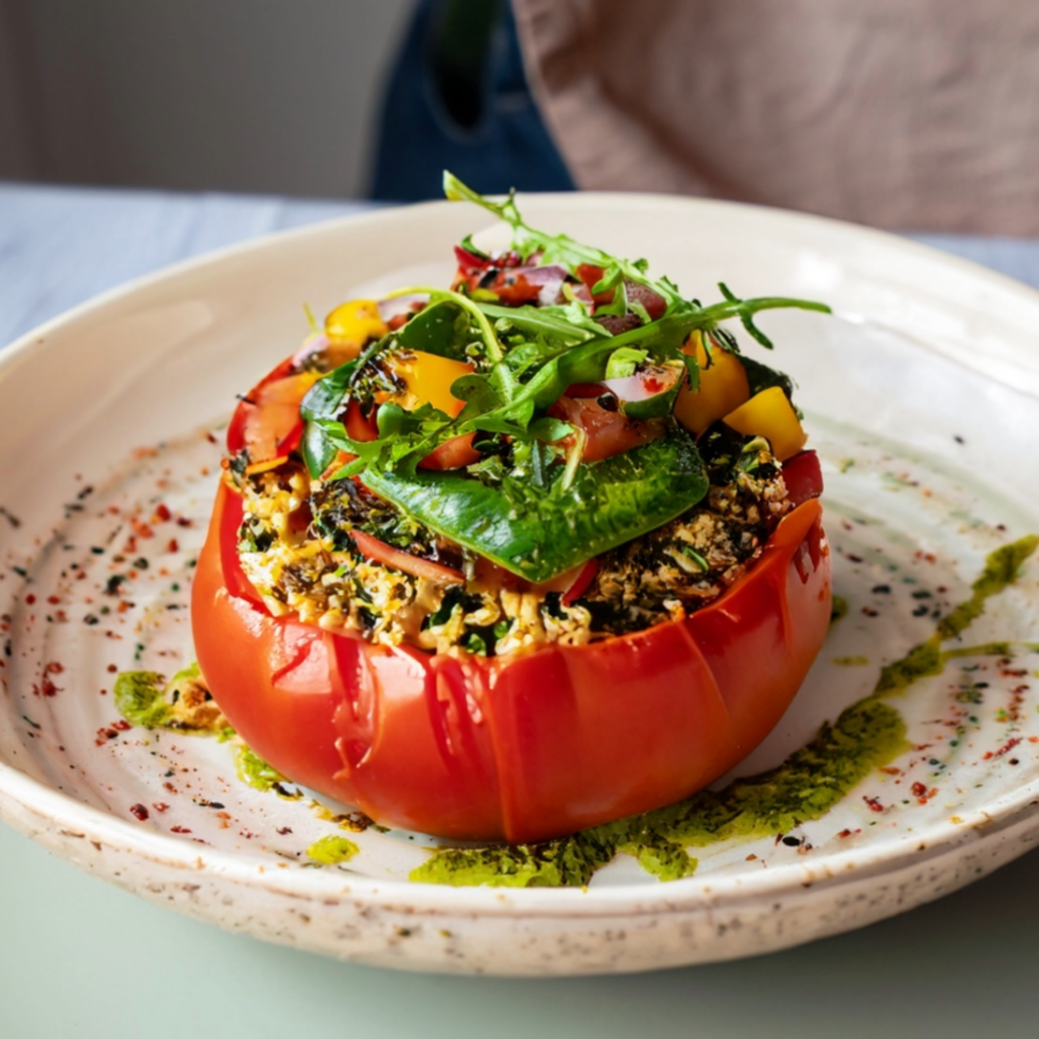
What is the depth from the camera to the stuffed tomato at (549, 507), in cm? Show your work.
Edges: (452, 175), (452, 836)
True span parallel to the image plane ≈ 10.3 cm
Span in the image = 836 - 175 = 661 px
Focal length ≈ 2330 px
Distance from the camera = focal length · true span / span in the image = 2330 · 10.3 / 661 = 36.3 cm
